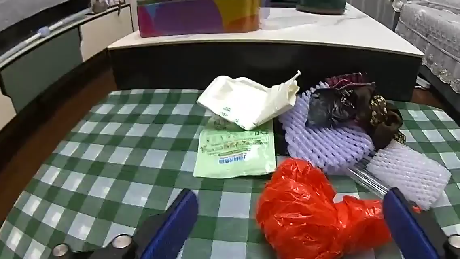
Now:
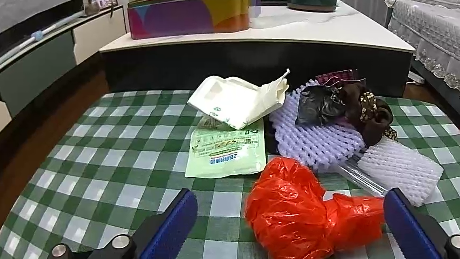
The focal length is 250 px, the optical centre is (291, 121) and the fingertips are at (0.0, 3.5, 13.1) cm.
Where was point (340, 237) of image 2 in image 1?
[350, 239]
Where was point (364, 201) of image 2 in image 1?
[375, 204]
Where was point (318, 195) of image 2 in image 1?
[329, 197]
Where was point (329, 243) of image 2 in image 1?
[339, 245]
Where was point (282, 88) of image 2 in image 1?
[292, 89]
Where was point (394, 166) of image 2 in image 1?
[403, 170]
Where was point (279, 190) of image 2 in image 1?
[292, 192]
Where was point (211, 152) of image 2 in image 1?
[220, 152]
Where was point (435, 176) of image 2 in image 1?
[443, 180]
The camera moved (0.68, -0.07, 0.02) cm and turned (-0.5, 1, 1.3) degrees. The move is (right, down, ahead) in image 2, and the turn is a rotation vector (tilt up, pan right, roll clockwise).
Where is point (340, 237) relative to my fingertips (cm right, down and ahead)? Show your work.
Same point in image 1: (350, 239)
Lens distortion: too large to triangulate
Depth: about 17.5 cm
Right of the camera: about 3.7 cm
Down from the camera: about 8.9 cm
Offset = (right, down, depth) - fingertips = (3.7, 8.9, 17.5) - (0.0, 3.5, 13.1) = (3.7, 5.4, 4.4) cm
Between the fingers? no
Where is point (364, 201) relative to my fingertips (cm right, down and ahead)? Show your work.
Same point in image 1: (375, 204)
Lens distortion: too large to triangulate
Depth: about 18.3 cm
Right of the camera: about 5.8 cm
Down from the camera: about 6.3 cm
Offset = (right, down, depth) - fingertips = (5.8, 6.3, 18.3) - (0.0, 3.5, 13.1) = (5.8, 2.8, 5.2) cm
Between the fingers? no
